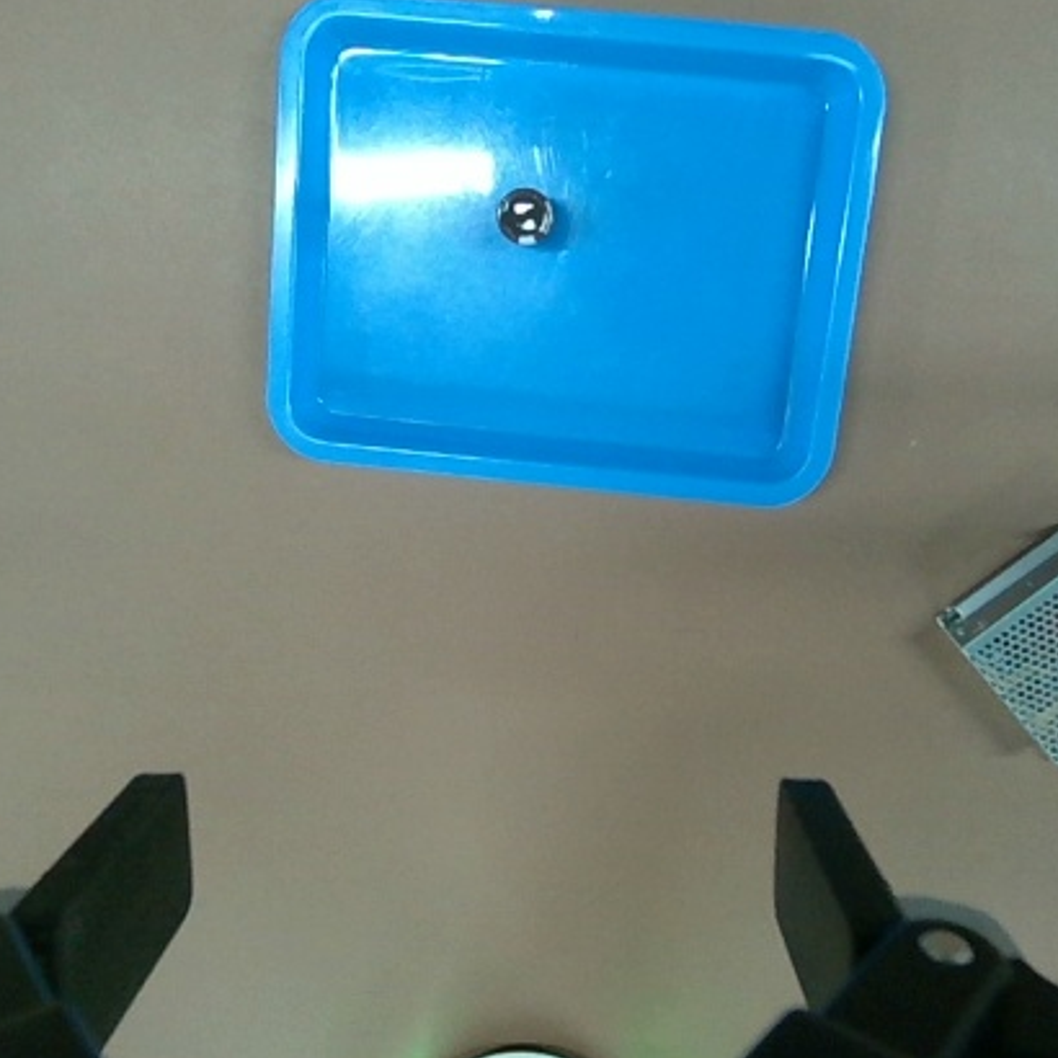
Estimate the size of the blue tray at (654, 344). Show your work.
Real size ≈ 33.1 cm
Edges: (277, 222), (858, 274)
Size in the image = √((858 - 277)² + (274 - 222)²) = 583 px
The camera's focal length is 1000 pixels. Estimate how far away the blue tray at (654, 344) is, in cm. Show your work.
Distance from the camera = focal length · real size / size in the image = 1000 · 33.1 / 583 = 56.8 cm
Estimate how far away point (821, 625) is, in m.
0.632
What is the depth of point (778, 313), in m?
0.595
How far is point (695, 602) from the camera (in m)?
0.632
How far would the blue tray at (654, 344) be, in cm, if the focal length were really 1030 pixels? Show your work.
Distance from the camera = focal length · real size / size in the image = 1030 · 33.1 / 583 = 58.5 cm
